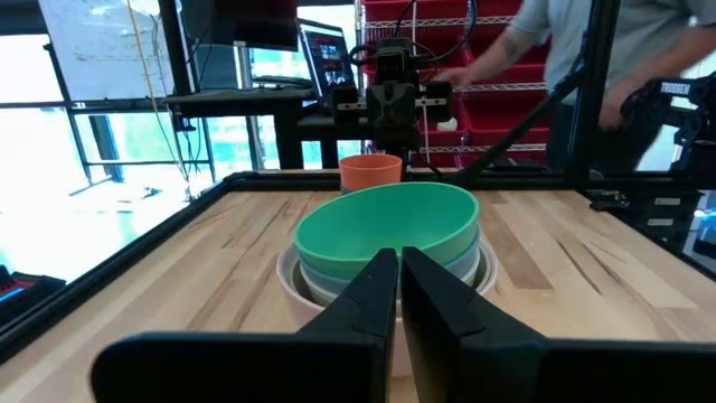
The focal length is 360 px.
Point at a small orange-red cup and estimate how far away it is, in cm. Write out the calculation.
Location: (382, 169)
Endpoints: (340, 175), (400, 165)
Apparent size = sqrt((400 - 340)^2 + (175 - 165)^2) = 61 px
True size: about 7.3 cm
Depth = focal length * true size / apparent size = 360 * 7.3 / 61 = 43.1 cm
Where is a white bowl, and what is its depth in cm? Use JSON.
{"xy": [307, 309], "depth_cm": 24.8}
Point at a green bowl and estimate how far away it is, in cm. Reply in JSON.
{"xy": [418, 214], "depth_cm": 35.2}
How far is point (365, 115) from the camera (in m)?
0.596
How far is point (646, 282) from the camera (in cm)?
41.9
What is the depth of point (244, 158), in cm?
362.3
